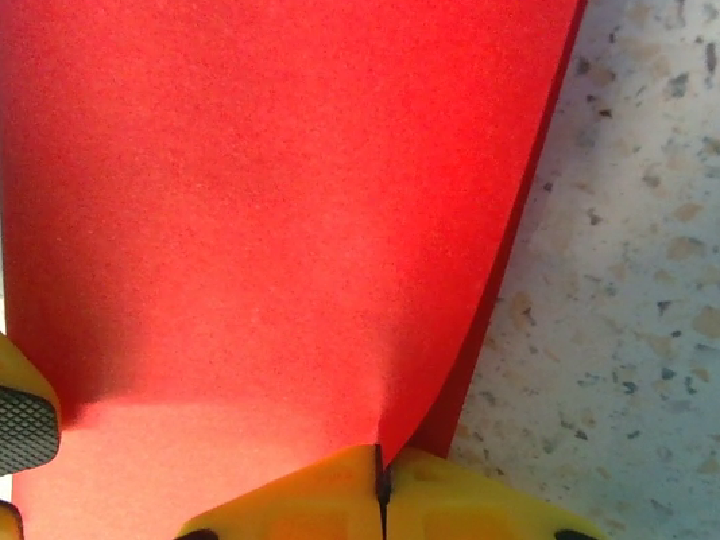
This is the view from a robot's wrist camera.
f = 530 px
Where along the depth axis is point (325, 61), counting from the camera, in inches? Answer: 2.9 in
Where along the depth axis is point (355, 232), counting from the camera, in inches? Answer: 3.2 in
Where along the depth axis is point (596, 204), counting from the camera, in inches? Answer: 2.7 in
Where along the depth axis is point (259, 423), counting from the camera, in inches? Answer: 3.8 in
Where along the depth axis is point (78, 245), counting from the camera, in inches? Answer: 3.9 in
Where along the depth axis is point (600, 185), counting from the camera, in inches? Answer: 2.7 in
